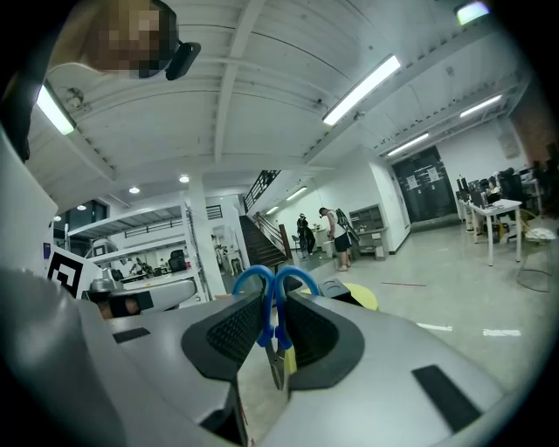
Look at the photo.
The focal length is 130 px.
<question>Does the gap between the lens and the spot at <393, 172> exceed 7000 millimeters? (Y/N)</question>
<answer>N</answer>
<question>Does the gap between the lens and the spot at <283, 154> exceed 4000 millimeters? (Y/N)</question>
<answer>N</answer>
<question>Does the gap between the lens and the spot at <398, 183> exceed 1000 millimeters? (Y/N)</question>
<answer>Y</answer>
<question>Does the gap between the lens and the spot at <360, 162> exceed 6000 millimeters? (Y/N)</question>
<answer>N</answer>
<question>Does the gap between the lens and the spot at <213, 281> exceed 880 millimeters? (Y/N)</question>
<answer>Y</answer>
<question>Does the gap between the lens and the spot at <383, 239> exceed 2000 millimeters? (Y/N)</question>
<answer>Y</answer>
